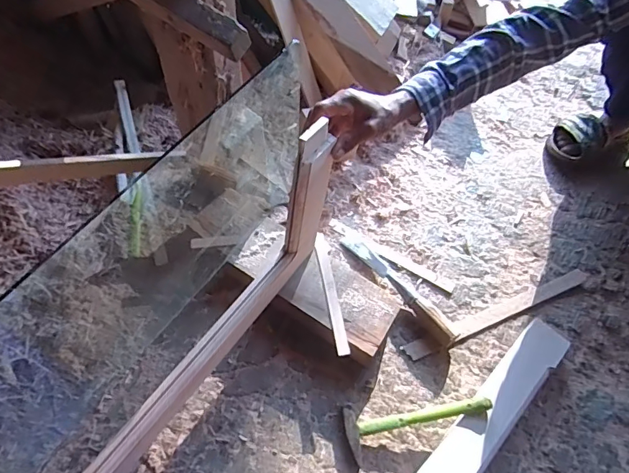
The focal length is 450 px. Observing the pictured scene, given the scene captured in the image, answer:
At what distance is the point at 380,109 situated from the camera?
24.16 inches

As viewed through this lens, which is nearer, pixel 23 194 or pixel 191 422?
pixel 191 422

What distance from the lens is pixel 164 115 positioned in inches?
36.44

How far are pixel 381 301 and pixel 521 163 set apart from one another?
1.767 feet

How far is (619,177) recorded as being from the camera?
1.061 metres

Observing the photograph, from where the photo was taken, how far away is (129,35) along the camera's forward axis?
956 millimetres

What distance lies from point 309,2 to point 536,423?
88.6cm

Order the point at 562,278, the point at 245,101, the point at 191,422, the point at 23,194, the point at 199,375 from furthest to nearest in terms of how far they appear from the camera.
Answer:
the point at 245,101 > the point at 562,278 > the point at 23,194 > the point at 191,422 > the point at 199,375

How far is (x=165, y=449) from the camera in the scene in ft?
2.276

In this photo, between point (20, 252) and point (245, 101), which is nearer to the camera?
point (20, 252)

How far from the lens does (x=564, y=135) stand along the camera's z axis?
108.6 cm

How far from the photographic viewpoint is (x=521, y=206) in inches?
39.13

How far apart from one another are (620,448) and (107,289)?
2.988 feet

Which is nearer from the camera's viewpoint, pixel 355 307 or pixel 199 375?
pixel 199 375

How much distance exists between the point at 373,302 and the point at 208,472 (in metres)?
0.371

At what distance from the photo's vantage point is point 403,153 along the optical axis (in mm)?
1041

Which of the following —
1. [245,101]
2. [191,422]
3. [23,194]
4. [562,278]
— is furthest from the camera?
[245,101]

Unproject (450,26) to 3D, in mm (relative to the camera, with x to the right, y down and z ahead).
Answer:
(374, -578, 1246)

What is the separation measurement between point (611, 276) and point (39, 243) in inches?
43.35

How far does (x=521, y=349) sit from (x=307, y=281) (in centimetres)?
39.6

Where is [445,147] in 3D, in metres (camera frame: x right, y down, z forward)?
(0.308, -0.209, 1.064)

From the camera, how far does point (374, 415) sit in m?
0.745

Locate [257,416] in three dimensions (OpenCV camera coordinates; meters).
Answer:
(-0.093, 0.289, 0.728)
